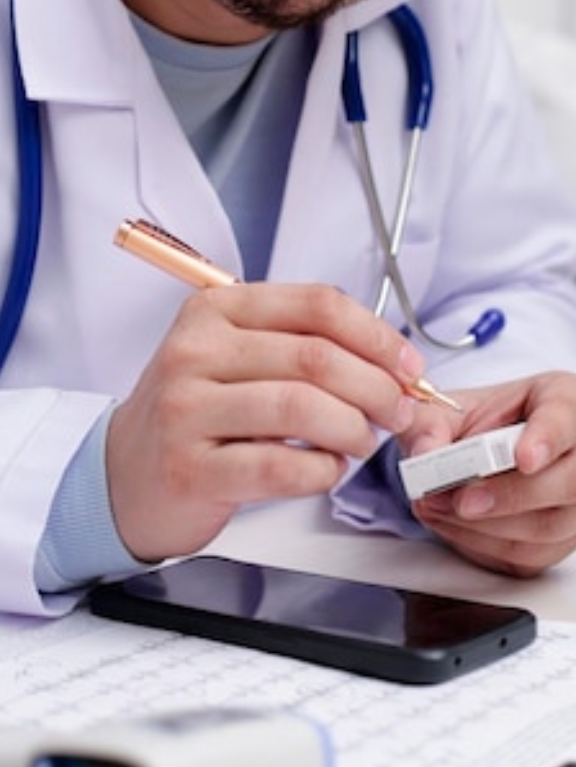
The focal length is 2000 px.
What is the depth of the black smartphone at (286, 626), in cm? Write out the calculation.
Opposite edges: (100, 584), (511, 655)
Actual size across the line of sight ≈ 18.9 cm
Size in the image = √((511 - 100)² + (655 - 584)²) = 417 px
Depth = focal length × actual size / size in the image = 2000 × 18.9 / 417 = 90.6 cm
